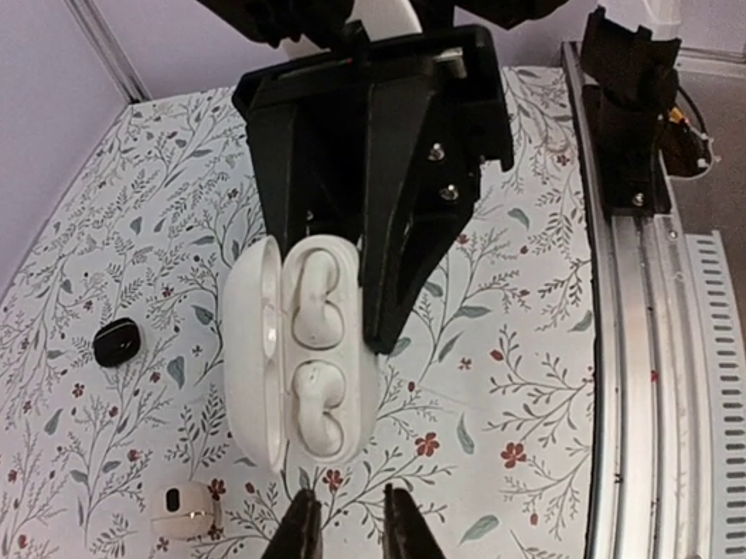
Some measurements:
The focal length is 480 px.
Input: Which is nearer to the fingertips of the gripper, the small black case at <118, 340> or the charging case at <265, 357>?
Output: charging case
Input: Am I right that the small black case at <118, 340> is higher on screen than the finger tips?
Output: yes
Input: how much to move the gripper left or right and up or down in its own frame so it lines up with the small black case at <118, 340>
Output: left: 0.228 m and down: 0.166 m
